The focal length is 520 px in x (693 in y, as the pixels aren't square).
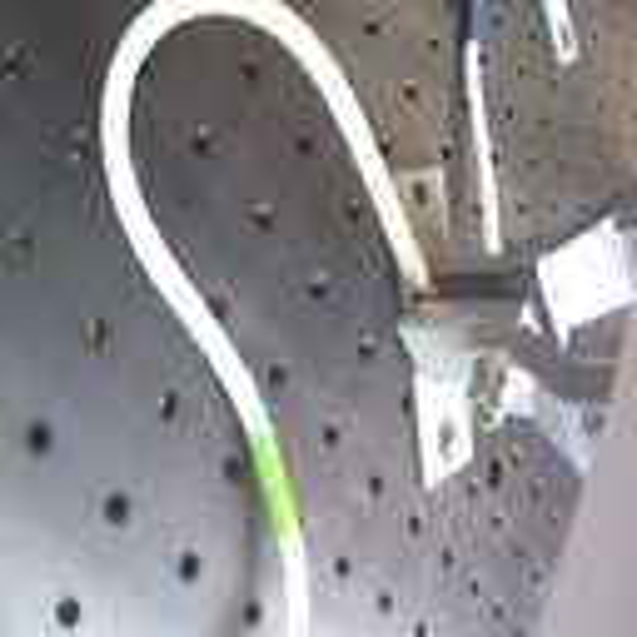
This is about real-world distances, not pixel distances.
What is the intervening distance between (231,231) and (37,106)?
0.196 ft

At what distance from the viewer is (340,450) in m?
0.168

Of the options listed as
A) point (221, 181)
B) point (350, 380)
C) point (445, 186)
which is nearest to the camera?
point (221, 181)

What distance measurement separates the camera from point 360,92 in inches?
6.98

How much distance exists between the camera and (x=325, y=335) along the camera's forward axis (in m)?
0.166

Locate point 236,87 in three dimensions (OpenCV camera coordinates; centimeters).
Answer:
(-2.3, -5.1, 14.9)

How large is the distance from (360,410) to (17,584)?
113 millimetres

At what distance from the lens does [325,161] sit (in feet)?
0.550

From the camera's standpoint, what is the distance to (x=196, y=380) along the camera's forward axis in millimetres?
140

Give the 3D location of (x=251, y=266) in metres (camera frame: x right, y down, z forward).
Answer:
(-0.018, -0.011, 0.151)

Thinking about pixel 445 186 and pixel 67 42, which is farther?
pixel 445 186

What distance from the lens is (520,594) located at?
23.2 cm

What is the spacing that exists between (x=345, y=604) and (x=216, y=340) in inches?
3.35

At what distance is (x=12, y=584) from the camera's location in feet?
0.357

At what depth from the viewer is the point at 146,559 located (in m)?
0.130

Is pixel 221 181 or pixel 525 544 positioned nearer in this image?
pixel 221 181

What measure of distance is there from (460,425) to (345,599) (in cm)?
6.9

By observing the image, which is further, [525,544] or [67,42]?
[525,544]

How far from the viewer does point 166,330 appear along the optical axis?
0.444 feet

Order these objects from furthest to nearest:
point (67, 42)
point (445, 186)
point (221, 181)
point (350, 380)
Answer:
1. point (445, 186)
2. point (350, 380)
3. point (221, 181)
4. point (67, 42)

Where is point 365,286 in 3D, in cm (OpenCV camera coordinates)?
(1.7, -0.8, 17.6)

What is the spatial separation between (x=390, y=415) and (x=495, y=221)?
76 millimetres

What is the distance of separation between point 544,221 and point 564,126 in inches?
2.14
